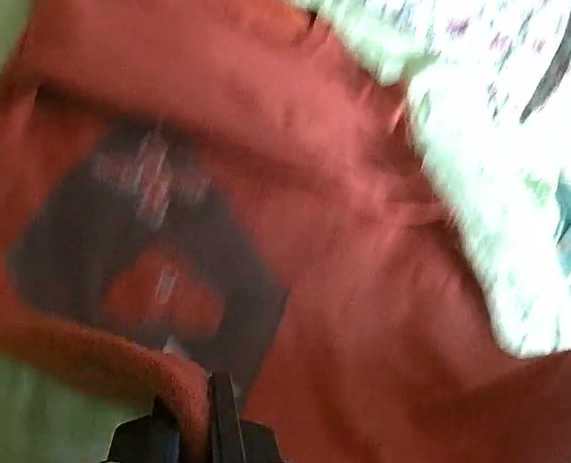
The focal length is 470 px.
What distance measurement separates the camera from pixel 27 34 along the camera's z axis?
0.26 meters

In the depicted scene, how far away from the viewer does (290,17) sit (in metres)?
0.53

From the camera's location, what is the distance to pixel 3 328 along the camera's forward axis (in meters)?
0.17

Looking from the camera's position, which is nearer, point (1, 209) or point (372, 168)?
point (1, 209)

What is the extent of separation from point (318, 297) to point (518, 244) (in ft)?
1.90

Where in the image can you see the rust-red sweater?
[342, 225]

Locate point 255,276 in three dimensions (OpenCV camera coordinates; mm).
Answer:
(-19, 29, 300)

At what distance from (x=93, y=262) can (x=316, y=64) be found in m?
0.40

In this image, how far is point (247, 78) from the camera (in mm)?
394

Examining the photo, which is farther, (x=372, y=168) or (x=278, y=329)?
(x=372, y=168)

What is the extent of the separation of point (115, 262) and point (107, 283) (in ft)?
0.04

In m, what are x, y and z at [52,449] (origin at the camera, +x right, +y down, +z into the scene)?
(-0.098, 0.095, 0.169)

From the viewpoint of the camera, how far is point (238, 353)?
26.2 centimetres

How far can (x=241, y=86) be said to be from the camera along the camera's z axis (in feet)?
1.25

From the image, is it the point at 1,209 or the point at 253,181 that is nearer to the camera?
the point at 1,209

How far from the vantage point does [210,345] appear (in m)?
0.25

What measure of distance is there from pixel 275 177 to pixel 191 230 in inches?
4.06

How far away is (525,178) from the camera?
103.3cm
